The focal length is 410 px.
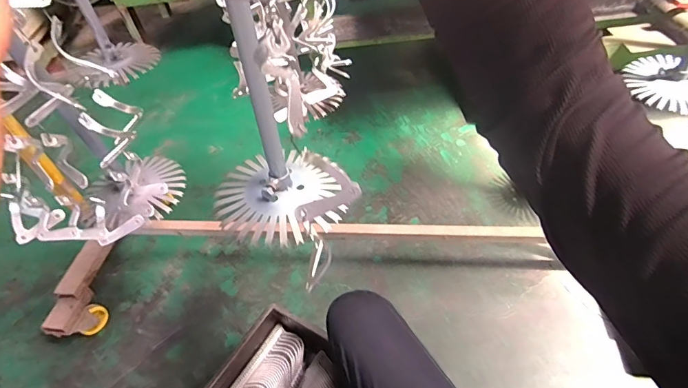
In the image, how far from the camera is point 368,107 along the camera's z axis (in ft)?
5.691

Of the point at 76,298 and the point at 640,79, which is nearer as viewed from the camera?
the point at 640,79

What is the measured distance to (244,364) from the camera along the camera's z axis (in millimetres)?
836

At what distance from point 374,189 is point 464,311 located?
51.7 cm

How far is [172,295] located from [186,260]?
119 millimetres

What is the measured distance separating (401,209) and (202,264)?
2.090 feet

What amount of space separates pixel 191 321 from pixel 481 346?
0.755 metres

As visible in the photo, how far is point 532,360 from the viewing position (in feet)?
3.065

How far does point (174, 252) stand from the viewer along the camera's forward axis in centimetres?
129.5

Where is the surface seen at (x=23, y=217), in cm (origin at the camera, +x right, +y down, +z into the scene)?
(-54.3, 3.9, 71.2)

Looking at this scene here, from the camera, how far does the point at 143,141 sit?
170.3cm

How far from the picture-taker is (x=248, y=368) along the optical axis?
840 millimetres

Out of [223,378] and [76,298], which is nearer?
[223,378]

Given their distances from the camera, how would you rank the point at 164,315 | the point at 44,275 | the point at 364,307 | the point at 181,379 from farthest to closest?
the point at 44,275 → the point at 164,315 → the point at 181,379 → the point at 364,307

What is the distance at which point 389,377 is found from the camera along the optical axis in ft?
1.858

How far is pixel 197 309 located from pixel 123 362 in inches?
8.21

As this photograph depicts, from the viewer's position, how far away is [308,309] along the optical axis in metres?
1.106

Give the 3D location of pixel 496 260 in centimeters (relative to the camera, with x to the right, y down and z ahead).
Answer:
(37.2, 16.3, 98.3)

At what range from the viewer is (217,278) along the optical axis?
1.211 metres

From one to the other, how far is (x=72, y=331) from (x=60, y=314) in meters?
0.052

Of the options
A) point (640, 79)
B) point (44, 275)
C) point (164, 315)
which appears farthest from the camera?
point (44, 275)

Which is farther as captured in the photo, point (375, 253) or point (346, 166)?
point (346, 166)

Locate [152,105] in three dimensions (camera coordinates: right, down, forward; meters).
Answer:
(-0.884, -0.411, 1.913)
